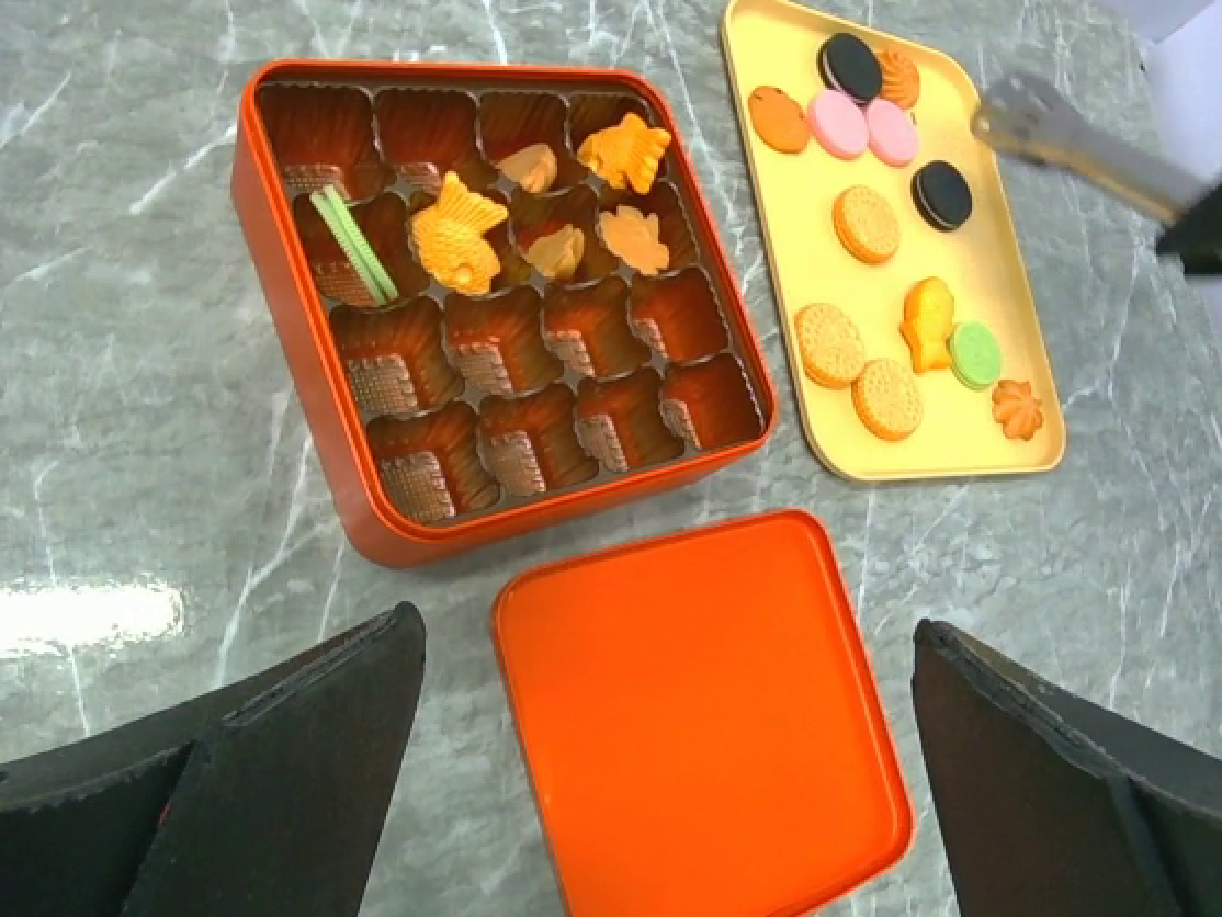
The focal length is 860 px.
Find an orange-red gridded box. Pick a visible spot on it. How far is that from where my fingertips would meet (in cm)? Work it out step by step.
Where the fingertips would meet: at (664, 634), depth ≈ 14.9 cm
Orange-red gridded box: at (382, 531), depth ≈ 30.3 cm
Ahead = object depth − fingertip depth = 30.3 − 14.9 = 15.4 cm
Right of the fingertips ≈ -10.6 cm
Down from the fingertips ≈ -1.8 cm
Straight-line distance = √(ahead² + right² + down²) = √(15.4² + (-10.6)² + (-1.8)²) = 18.8 cm
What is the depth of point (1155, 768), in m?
0.083
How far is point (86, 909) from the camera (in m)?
0.069
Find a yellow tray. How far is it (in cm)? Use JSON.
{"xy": [773, 38], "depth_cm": 52.8}
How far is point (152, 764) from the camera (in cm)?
8.1
